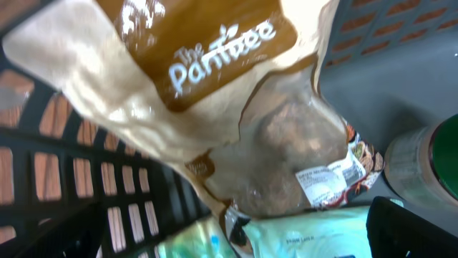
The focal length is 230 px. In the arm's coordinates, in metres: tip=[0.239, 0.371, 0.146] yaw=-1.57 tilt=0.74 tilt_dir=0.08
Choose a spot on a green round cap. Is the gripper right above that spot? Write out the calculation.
Green round cap: pixel (446, 140)
Where the gripper would land: (237, 204)
Offset right in the picture ≈ 0.135 m
Offset up in the picture ≈ 0.042 m
Picture right, in the arm's axes = (cos(yaw), sin(yaw)) = (cos(-1.57), sin(-1.57)) = (0.001, -1.000)
Picture up, in the arm's axes = (-sin(yaw), cos(yaw)) = (1.000, 0.001)
Move = offset right × picture right + offset up × picture up = 0.135 × (0.001, -1.000) + 0.042 × (1.000, 0.001) = (0.042, -0.135) m
New position = tip + move = (0.239, 0.371) + (0.042, -0.135) = (0.281, 0.236) m
Distance to move = √(0.042² + (-0.135)²) = 0.141 m
Lined up (within 0.02 m)? 0.141 ≥ 0.02, so no
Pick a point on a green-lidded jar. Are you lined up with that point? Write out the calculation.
Green-lidded jar: pixel (422, 153)
Where the gripper would land: (237, 204)
Offset right in the picture ≈ 0.132 m
Offset up in the picture ≈ 0.036 m
Picture right, in the arm's axes = (cos(yaw), sin(yaw)) = (cos(-1.57), sin(-1.57)) = (0.001, -1.000)
Picture up, in the arm's axes = (-sin(yaw), cos(yaw)) = (1.000, 0.001)
Move = offset right × picture right + offset up × picture up = 0.132 × (0.001, -1.000) + 0.036 × (1.000, 0.001) = (0.036, -0.132) m
New position = tip + move = (0.239, 0.371) + (0.036, -0.132) = (0.275, 0.239) m
Distance to move = √(0.036² + (-0.132)²) = 0.137 m
Lined up (within 0.02 m)? 0.137 ≥ 0.02, so no
